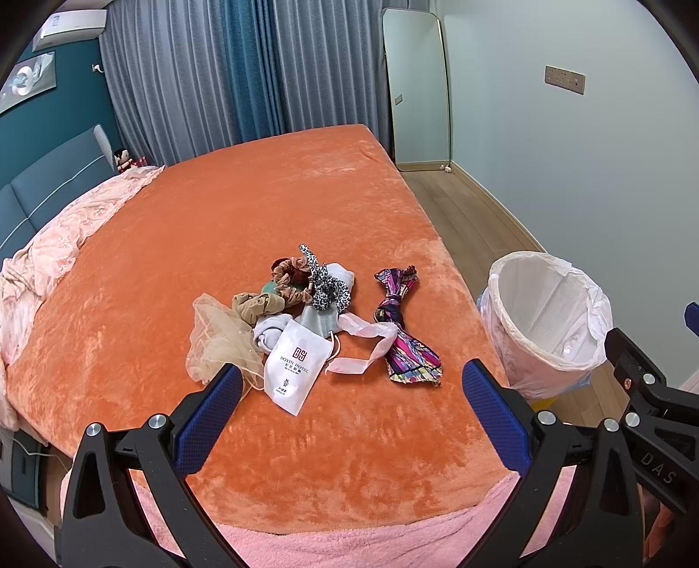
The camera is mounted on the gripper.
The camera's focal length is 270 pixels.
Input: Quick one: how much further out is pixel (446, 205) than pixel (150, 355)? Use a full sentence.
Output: Pixel (446, 205) is more remote from the camera than pixel (150, 355) by 48.3 in.
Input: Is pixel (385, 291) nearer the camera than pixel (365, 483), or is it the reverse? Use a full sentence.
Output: In this photo, of pixel (385, 291) and pixel (365, 483), the one closer to the camera is pixel (365, 483).
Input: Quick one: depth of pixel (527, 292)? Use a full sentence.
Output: From where the picture was taken, pixel (527, 292) is about 18.4 in away.
